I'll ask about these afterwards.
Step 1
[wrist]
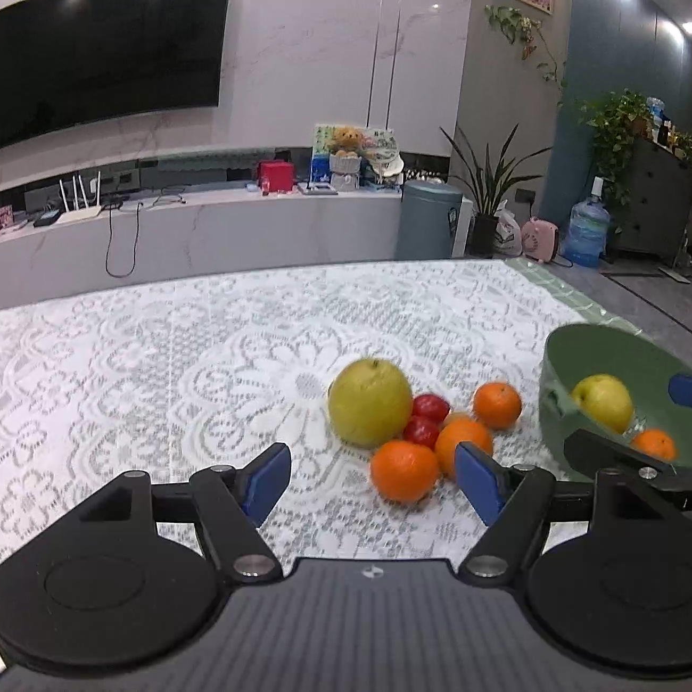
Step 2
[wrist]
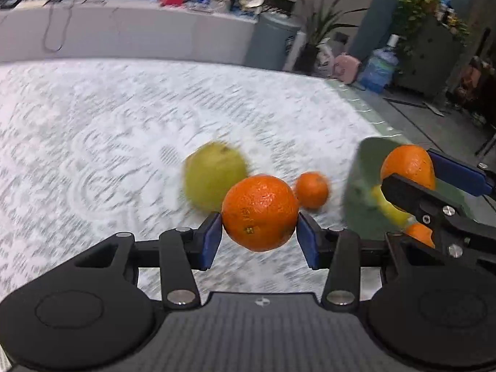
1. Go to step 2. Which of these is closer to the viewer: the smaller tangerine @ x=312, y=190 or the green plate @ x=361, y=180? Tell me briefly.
Going with the green plate.
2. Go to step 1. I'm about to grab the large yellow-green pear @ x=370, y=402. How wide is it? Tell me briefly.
roughly 6 centimeters
